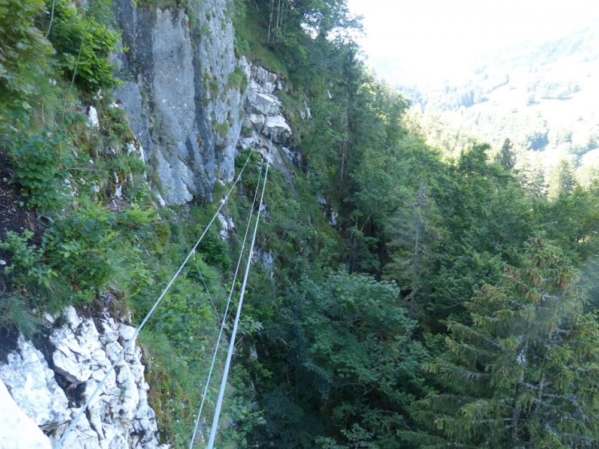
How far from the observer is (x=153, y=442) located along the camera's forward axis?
3.92 meters

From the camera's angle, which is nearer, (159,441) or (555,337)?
(159,441)

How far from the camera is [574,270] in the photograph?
861cm

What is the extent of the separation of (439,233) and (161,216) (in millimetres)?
12695

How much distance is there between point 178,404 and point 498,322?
24.6 ft

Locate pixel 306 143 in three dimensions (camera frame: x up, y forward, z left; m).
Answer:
(4.39, 20.81, -0.37)

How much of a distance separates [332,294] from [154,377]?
922 cm

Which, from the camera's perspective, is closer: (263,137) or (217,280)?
(217,280)

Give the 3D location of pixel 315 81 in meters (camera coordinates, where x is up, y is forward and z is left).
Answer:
(8.77, 23.36, -0.97)

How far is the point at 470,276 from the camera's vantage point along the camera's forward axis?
580 inches

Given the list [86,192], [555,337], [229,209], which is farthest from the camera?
[229,209]

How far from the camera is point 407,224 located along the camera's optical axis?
17.2m

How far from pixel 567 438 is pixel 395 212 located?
13.3 m

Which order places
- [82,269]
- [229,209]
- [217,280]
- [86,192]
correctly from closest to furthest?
[82,269]
[86,192]
[217,280]
[229,209]

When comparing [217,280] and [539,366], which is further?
[217,280]

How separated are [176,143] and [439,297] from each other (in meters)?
11.8

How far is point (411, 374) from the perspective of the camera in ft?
39.1

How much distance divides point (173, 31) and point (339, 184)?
48.0 feet

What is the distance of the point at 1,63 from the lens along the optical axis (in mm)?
3775

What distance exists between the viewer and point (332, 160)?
22984mm

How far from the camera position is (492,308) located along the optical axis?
9500 millimetres

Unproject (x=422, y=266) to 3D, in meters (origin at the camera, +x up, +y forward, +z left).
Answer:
(-1.87, 16.94, -5.45)

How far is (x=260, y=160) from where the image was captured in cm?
1705
